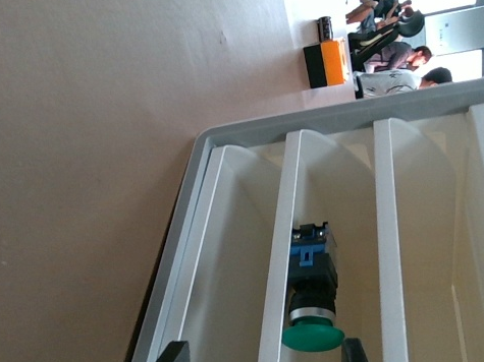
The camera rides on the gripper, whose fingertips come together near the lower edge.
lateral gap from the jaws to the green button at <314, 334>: Right by 2.4 centimetres
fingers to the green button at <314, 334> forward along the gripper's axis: 7.0 centimetres
